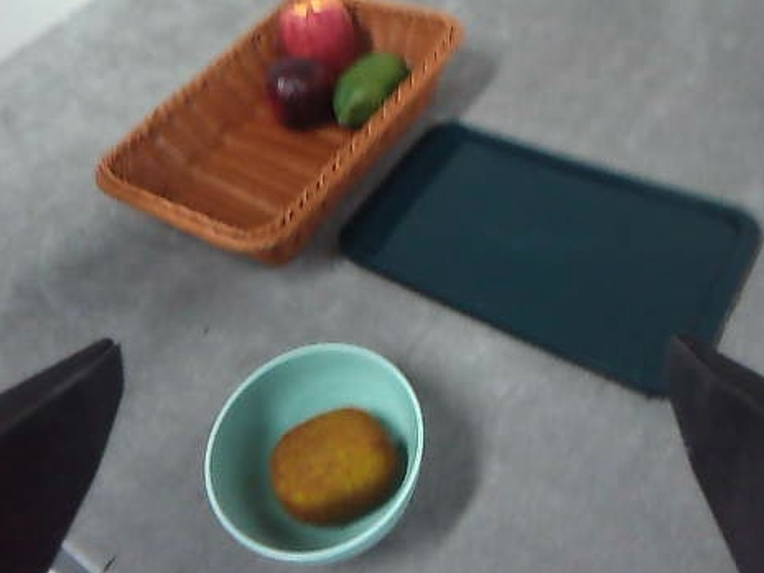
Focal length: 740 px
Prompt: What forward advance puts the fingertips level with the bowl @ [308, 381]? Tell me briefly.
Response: Around 27.1 cm forward.

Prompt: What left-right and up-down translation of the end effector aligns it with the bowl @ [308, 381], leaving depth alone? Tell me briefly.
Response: The offset is 5.2 cm left and 20.3 cm down.

